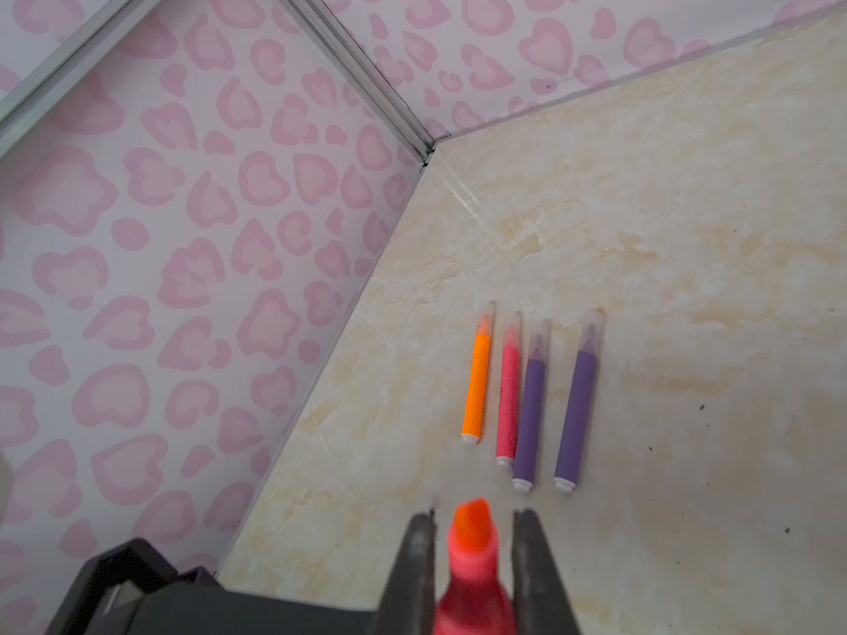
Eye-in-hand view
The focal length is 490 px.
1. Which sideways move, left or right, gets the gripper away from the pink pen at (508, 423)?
left
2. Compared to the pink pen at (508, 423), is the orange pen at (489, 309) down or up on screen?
up
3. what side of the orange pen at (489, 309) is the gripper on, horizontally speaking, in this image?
left
